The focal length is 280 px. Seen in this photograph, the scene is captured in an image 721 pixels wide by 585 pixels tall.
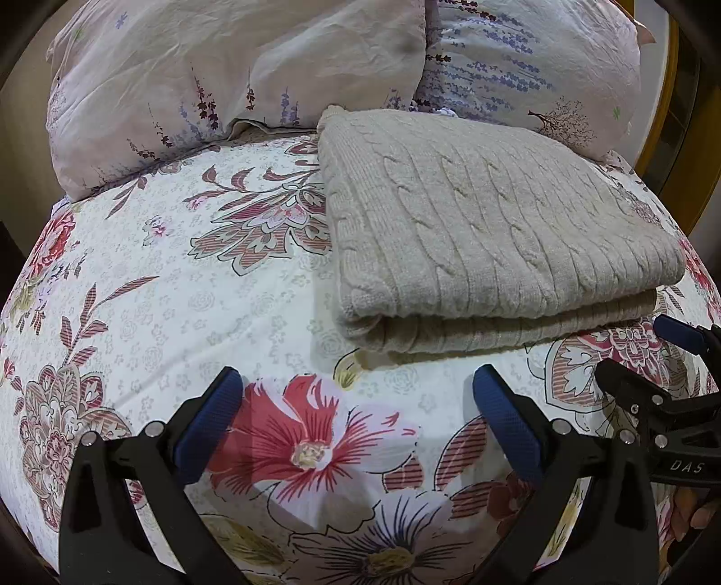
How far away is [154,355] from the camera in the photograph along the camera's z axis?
10.2cm

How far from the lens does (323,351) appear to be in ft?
0.354

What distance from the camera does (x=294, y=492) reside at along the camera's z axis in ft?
0.248

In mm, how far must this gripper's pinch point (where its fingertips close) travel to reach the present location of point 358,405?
36

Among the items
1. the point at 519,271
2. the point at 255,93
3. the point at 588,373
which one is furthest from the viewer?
the point at 255,93

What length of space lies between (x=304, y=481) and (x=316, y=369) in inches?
1.72

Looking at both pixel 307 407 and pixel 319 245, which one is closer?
pixel 307 407

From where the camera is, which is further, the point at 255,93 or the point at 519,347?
the point at 255,93

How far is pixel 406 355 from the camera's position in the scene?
108mm

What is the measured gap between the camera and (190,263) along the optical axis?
0.137m

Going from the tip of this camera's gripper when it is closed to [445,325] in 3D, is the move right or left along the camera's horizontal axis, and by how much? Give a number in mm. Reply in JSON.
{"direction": "right", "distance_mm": 33}

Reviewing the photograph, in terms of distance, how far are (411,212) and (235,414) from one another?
0.102m

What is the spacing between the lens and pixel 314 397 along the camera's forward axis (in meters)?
0.097

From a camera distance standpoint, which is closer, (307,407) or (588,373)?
(307,407)

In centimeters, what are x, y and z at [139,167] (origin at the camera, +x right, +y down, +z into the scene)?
(-24.1, -14.0, 20.7)

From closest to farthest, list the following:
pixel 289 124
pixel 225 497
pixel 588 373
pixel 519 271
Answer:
pixel 225 497
pixel 519 271
pixel 588 373
pixel 289 124

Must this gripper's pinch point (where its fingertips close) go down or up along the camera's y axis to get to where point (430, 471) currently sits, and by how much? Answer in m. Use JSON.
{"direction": "down", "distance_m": 0.027}

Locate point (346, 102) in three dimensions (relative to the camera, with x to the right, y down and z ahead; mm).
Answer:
(-12, -180, 212)

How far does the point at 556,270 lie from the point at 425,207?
0.064m

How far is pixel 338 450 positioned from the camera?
0.281ft

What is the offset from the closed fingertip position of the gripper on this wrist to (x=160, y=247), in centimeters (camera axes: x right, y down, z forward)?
(-13.1, -6.6, 1.6)

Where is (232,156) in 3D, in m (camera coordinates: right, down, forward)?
(-0.118, -0.129, 0.214)

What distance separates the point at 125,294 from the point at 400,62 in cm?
29.1

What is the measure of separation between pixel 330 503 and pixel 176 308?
11.3 cm

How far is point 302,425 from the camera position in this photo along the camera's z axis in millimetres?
90

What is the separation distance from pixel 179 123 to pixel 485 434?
0.329m

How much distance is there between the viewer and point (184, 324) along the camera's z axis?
113 mm
